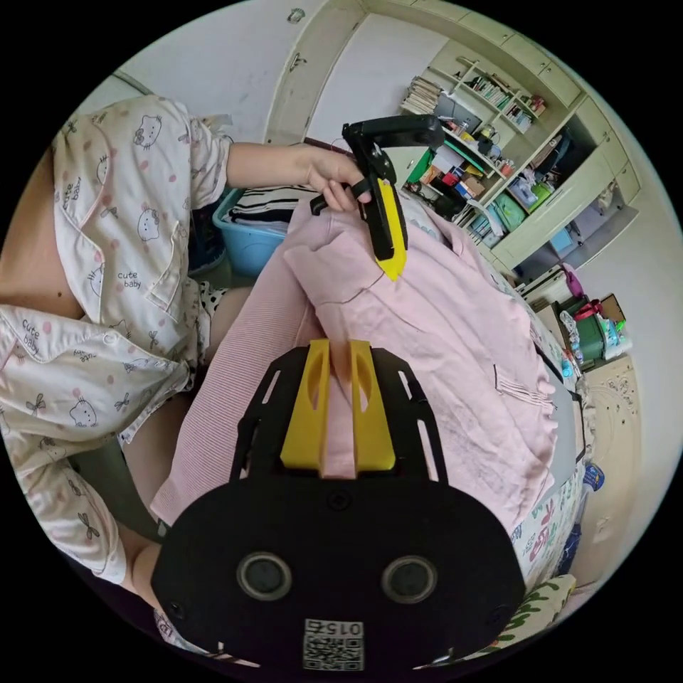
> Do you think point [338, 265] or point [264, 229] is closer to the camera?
Point [338, 265]
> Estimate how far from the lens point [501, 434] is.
260 millimeters
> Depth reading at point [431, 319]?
279 millimeters
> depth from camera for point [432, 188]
2065 millimeters
